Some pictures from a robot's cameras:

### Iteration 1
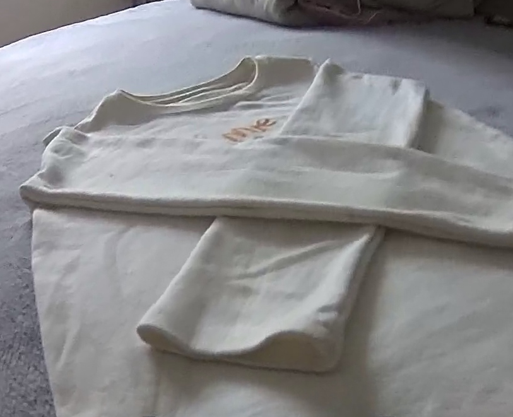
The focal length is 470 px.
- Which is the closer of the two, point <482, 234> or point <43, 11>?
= point <482, 234>

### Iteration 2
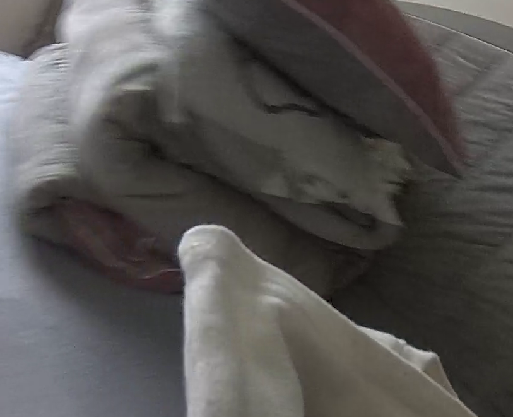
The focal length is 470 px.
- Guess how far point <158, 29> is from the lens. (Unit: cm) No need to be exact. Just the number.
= 52
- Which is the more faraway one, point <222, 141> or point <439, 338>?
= point <439, 338>
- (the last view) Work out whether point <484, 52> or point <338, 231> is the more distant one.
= point <484, 52>
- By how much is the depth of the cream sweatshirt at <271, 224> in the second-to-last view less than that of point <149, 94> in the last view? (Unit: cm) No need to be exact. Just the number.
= 19
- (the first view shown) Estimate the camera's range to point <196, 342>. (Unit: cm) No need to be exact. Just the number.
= 18
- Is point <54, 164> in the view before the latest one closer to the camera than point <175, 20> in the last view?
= yes
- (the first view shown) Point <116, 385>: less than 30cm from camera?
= yes
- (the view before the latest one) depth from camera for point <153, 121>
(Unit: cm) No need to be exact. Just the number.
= 43
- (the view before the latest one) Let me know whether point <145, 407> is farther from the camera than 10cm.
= yes
